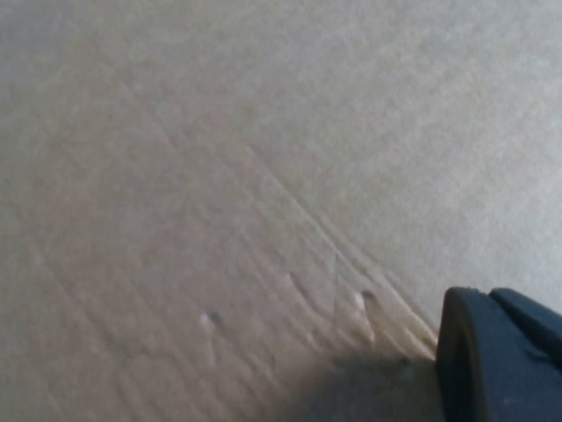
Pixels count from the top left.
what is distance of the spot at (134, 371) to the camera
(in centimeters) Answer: roughly 8.7 centimeters
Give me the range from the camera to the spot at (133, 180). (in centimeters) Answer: roughly 10.3 centimeters
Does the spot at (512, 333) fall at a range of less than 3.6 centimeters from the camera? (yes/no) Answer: no
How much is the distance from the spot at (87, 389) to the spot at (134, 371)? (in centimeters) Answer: roughly 0.8 centimeters
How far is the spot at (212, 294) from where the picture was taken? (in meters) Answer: roughly 0.096 meters
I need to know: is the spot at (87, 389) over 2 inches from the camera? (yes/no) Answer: yes
